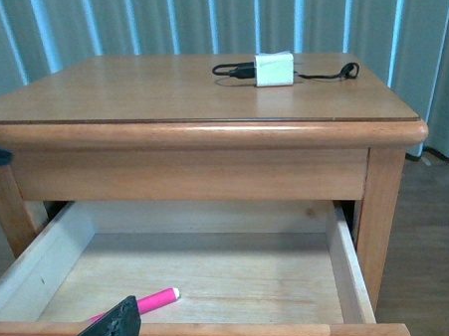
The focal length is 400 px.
[request] Give me the depth of the white charger seen at 275,70. Round it.
[reply] About 49 centimetres
